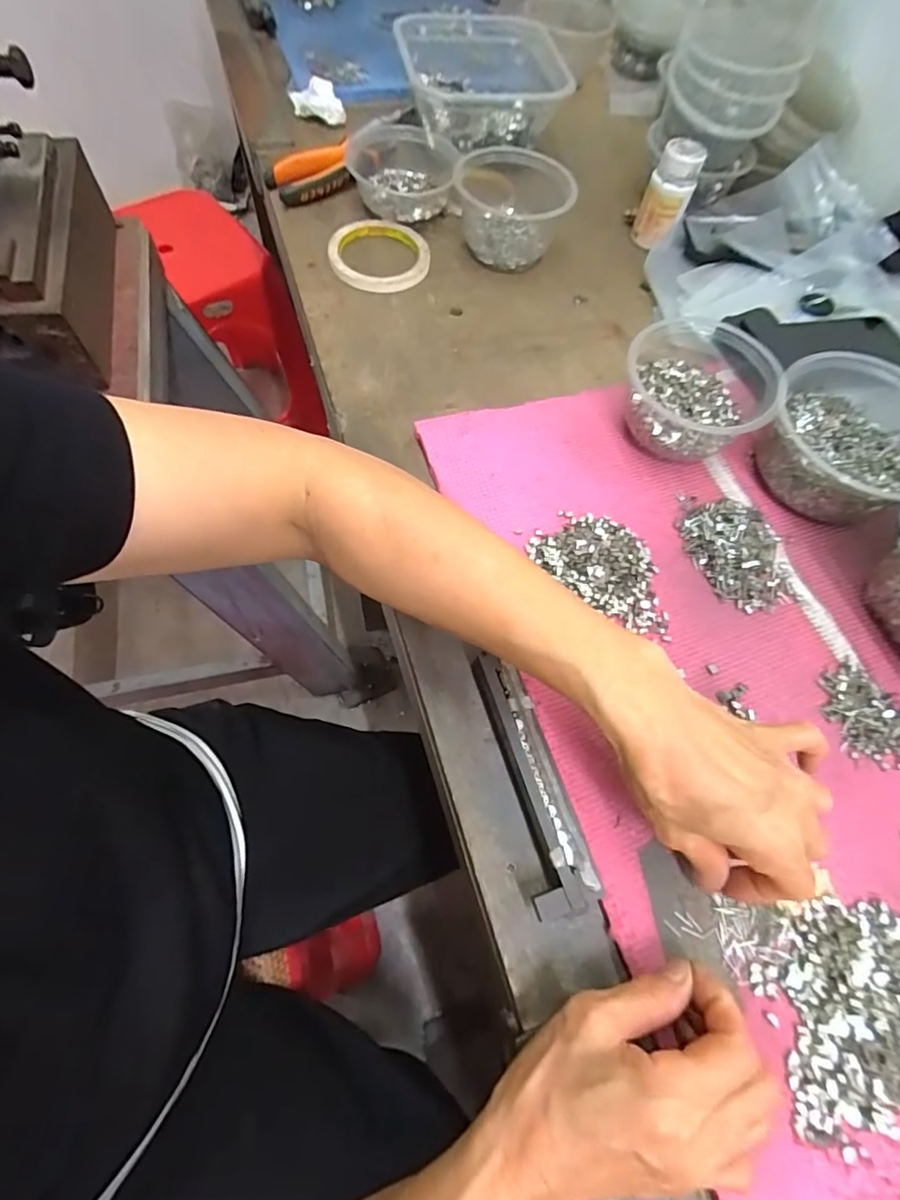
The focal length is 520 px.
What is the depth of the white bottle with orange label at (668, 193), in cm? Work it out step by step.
Endpoints: (690, 139), (645, 250)
Physical size ≈ 12.2 cm
Size in the image = √((690 − 645)² + (250 − 139)²) = 120 px
Distance from the camera = focal length × physical size / size in the image = 520 × 12.2 / 120 = 52.9 cm
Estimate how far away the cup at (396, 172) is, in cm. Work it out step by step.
Endpoints: (345, 157), (459, 157)
Physical size ≈ 12.1 cm
Size in the image = 459 − 345 = 114 px
Distance from the camera = focal length × physical size / size in the image = 520 × 12.1 / 114 = 55.2 cm
